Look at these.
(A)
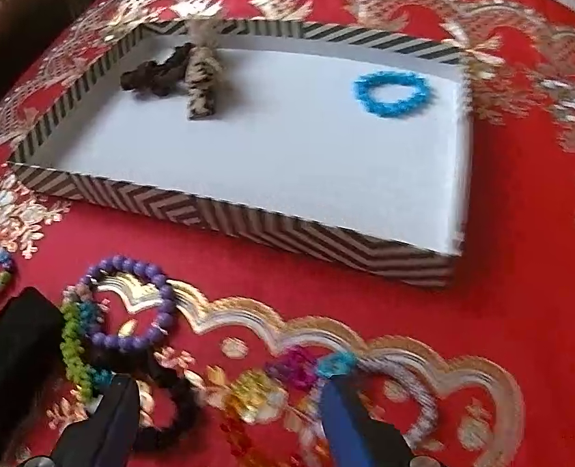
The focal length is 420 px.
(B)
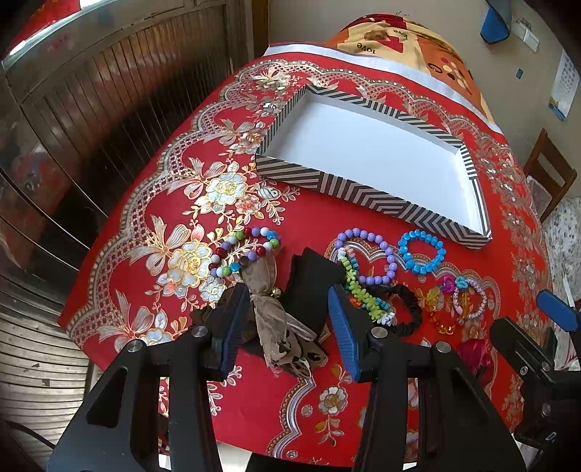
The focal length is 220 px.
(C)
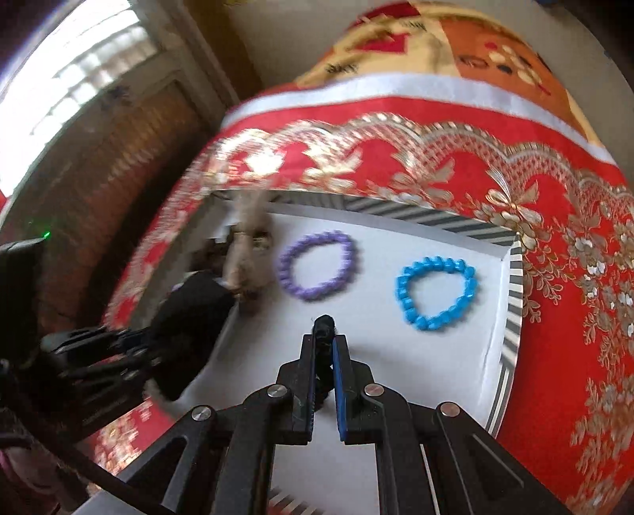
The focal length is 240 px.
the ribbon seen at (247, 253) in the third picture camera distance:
205 mm.
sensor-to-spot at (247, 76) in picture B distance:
417 mm.
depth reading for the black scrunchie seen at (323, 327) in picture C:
123 mm.
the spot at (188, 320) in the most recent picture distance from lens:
165 mm.
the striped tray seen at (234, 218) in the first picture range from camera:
240 mm.
